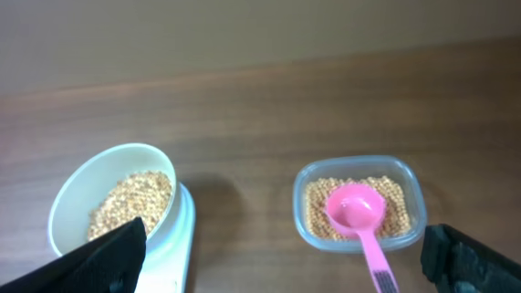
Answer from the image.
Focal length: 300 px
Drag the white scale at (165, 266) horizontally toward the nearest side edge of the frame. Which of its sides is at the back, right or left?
right

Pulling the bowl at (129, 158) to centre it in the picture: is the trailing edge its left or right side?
left

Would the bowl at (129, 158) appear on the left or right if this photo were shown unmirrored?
left

